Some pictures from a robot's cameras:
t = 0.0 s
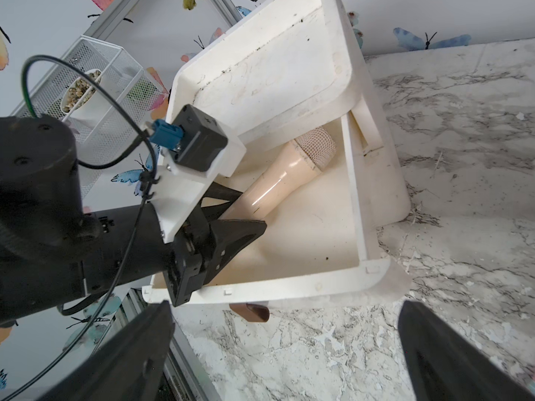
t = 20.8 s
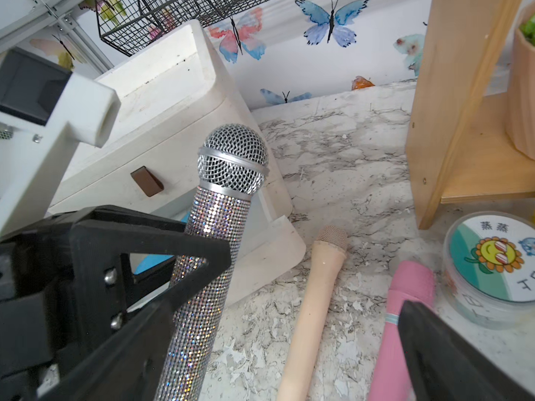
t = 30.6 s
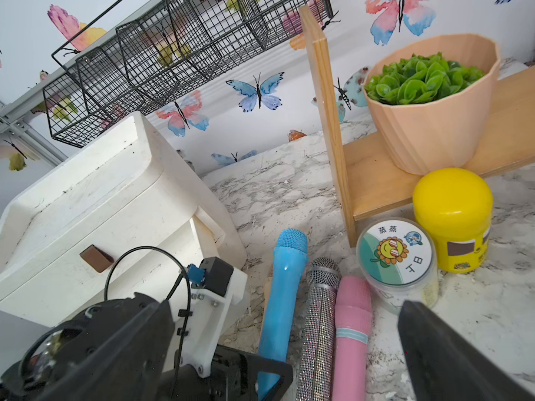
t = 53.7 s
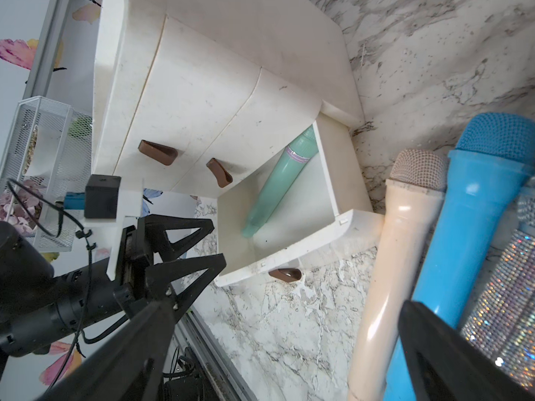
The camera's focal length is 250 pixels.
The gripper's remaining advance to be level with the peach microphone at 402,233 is 4.2 in.
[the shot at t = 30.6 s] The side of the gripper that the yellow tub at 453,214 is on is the right.
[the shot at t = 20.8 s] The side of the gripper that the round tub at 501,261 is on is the right.
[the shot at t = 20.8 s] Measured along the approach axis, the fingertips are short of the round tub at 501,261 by 4.2 in.
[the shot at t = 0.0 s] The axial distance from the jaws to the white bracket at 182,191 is 3.4 in.
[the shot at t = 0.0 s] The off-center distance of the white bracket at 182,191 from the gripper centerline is 2.6 in to the left.
